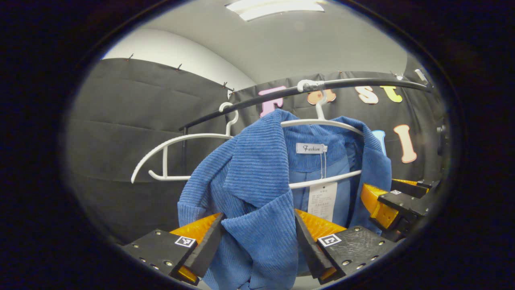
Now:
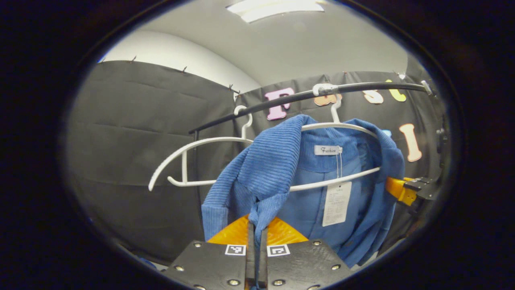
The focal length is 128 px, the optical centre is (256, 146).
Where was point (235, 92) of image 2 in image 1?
[229, 90]
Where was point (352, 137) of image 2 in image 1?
[339, 135]
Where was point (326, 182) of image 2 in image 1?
[309, 183]
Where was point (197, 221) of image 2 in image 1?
hidden
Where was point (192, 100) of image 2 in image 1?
[186, 98]
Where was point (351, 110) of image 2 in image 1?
[345, 109]
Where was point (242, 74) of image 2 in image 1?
[238, 72]
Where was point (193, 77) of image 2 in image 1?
[188, 74]
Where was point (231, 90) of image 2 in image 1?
[225, 88]
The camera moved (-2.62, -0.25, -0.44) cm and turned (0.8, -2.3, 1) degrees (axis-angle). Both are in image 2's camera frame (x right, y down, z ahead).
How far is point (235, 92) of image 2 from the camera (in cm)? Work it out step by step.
In image 1: (229, 90)
Lens distortion: too large to triangulate
Depth ≈ 143.3 cm
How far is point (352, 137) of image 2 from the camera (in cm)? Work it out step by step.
In image 1: (339, 135)
Lens distortion: too large to triangulate
Depth ≈ 20.4 cm
